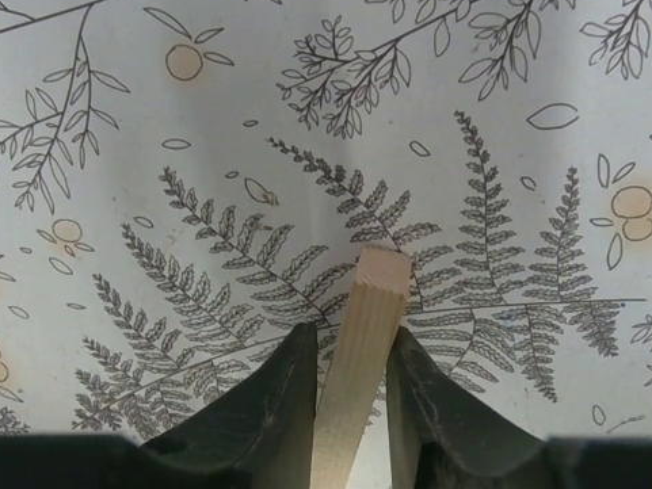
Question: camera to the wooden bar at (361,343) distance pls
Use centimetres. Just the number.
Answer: 13.3

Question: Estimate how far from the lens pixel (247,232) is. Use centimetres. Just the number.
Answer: 14.7

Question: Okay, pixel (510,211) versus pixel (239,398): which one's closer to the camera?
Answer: pixel (239,398)

